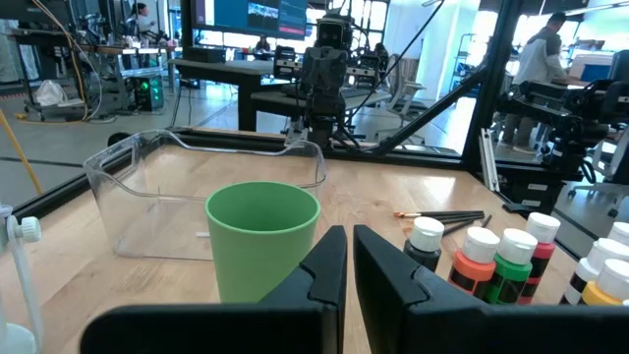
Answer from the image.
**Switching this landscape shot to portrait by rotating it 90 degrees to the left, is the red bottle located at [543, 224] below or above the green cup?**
above

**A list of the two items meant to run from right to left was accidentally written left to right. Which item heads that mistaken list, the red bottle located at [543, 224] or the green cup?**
the green cup

